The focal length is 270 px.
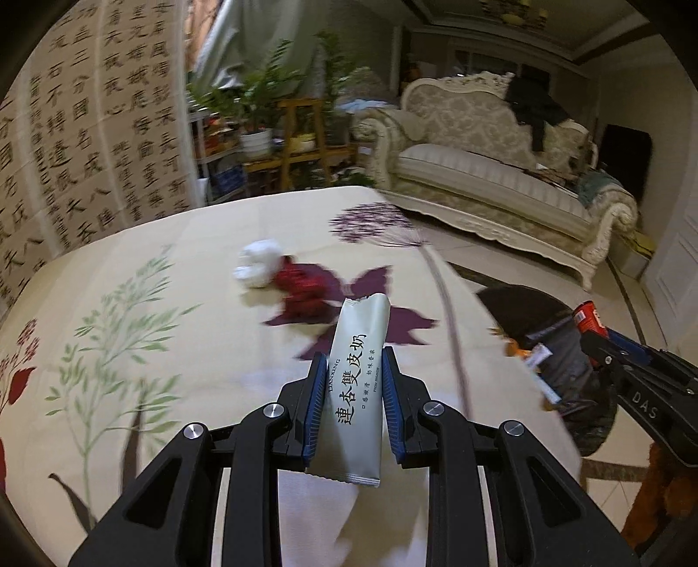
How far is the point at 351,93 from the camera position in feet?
8.300

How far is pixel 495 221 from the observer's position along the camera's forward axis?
138.1cm

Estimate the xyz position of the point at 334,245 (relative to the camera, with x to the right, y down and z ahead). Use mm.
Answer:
(-20, -53, 297)

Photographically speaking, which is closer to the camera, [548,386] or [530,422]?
[530,422]

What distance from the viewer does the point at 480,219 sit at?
1.422 meters

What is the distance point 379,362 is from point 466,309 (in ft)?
0.478

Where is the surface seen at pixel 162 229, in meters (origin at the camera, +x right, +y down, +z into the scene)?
(-0.298, -0.100, 0.335)

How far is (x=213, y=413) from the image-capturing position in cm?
14.9

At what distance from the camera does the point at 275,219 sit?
34.5cm

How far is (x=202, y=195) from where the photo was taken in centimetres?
94.3

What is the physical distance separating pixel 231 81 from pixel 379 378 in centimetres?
140.9

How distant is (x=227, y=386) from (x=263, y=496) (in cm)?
14.1

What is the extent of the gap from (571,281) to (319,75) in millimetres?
2091

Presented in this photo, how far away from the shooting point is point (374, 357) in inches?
4.61

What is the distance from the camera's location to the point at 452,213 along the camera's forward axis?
4.870 feet

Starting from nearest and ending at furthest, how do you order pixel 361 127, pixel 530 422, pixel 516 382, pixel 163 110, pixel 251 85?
1. pixel 530 422
2. pixel 516 382
3. pixel 163 110
4. pixel 251 85
5. pixel 361 127

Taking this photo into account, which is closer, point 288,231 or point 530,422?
point 530,422
